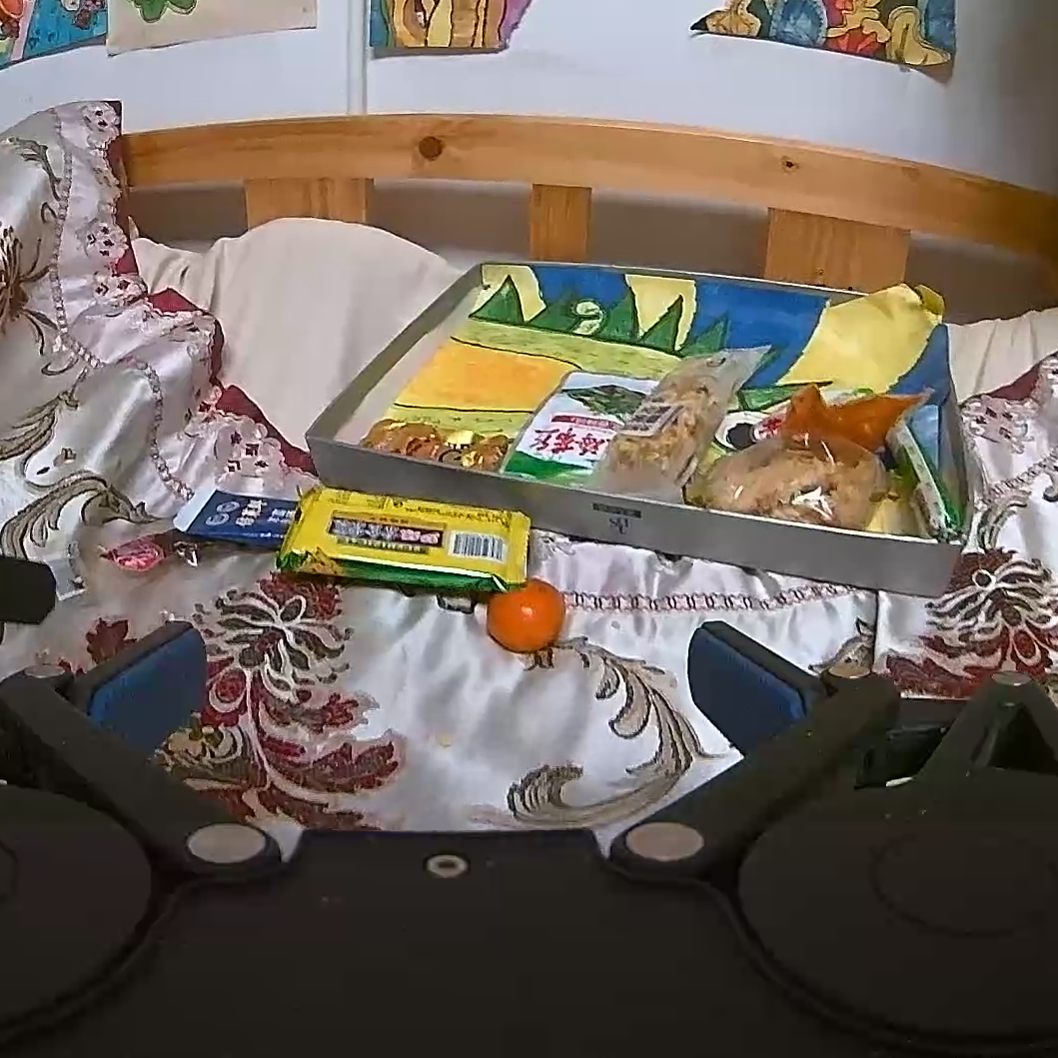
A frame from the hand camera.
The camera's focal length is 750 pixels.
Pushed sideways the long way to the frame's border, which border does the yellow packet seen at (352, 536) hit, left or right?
right
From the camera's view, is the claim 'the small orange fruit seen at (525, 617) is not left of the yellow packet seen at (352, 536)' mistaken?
no
